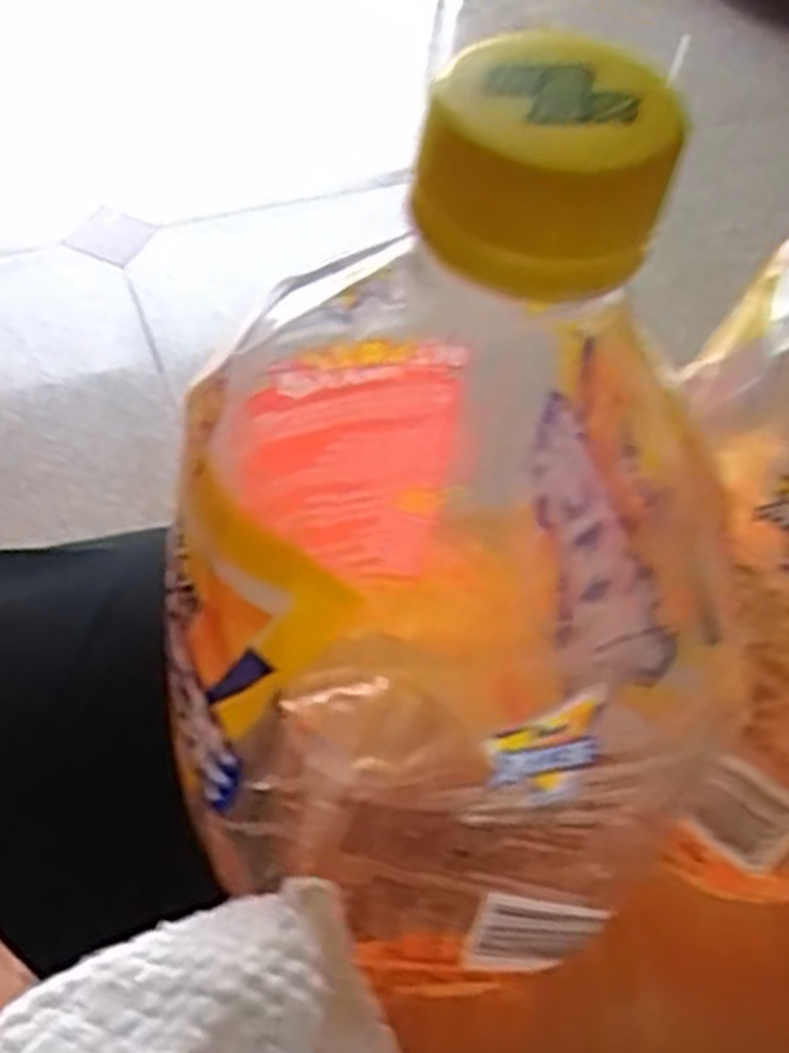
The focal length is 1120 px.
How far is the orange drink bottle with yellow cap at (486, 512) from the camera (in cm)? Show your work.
Endpoints: (468, 44), (462, 992)
Real size ≈ 17.6 cm
Apparent size = √((468 - 462)² + (992 - 44)²) = 948 px
Depth = focal length × real size / apparent size = 1120 × 17.6 / 948 = 20.8 cm
